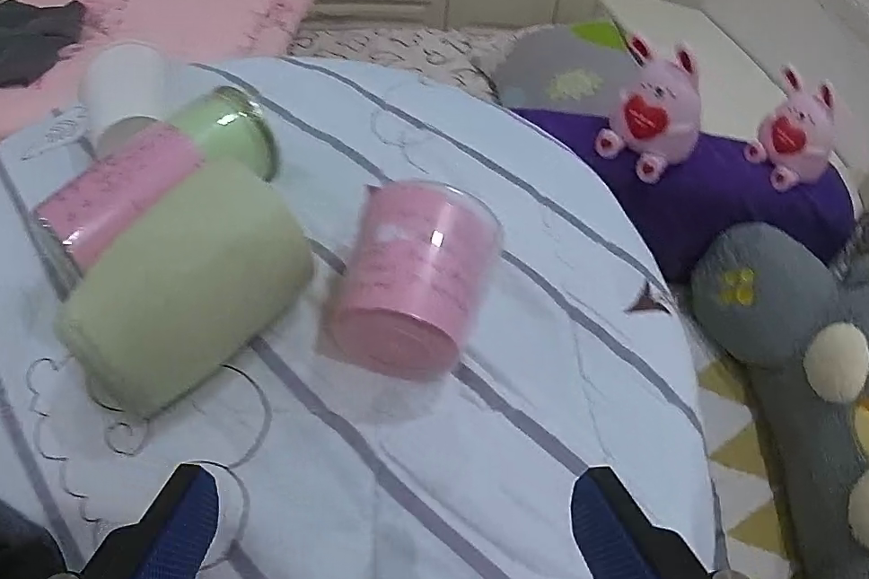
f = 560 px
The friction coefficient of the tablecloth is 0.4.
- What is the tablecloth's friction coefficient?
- It is 0.4.
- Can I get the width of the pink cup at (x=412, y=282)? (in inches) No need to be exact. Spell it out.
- two inches
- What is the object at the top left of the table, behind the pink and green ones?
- It is a plain white cup.
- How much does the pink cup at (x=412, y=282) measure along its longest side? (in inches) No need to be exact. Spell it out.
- three inches
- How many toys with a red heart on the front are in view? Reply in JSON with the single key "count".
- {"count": 2}
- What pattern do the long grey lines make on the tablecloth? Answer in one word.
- Stripes
